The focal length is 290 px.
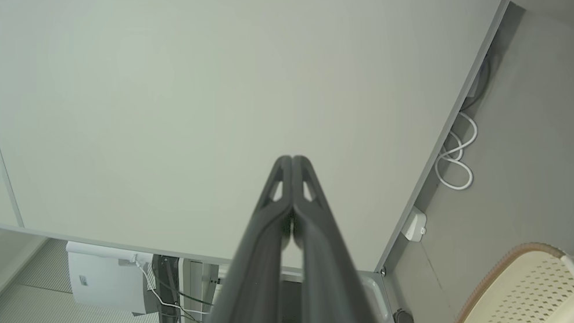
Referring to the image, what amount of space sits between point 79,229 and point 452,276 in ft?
3.617

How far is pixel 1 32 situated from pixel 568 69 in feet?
3.749

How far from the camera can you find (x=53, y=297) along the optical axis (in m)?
2.269

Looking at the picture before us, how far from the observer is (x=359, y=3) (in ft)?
1.865

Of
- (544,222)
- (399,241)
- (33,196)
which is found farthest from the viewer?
(399,241)

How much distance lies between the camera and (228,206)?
2.801 ft

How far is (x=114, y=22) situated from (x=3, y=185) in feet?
2.077

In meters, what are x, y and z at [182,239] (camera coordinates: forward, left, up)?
(0.929, 0.335, -0.250)

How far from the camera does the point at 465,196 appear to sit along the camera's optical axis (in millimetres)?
716

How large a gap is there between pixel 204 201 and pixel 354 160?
44.5 cm

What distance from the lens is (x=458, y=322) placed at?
0.472 m

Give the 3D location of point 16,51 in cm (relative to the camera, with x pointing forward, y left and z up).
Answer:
(60.6, 59.9, 24.3)

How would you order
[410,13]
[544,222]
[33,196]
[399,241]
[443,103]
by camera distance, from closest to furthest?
1. [544,222]
2. [410,13]
3. [443,103]
4. [33,196]
5. [399,241]

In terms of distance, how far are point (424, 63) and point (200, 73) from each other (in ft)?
1.683

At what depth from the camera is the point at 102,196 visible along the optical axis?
0.835 metres

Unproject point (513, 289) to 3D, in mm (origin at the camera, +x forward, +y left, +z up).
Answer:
(429, -354, -201)

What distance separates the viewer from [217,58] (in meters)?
0.630

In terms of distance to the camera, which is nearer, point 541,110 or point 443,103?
point 541,110

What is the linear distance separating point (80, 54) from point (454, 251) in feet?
3.335

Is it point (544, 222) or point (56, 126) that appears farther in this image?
point (56, 126)

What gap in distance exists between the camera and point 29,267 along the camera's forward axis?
94.27 inches

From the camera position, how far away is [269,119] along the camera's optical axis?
706 millimetres
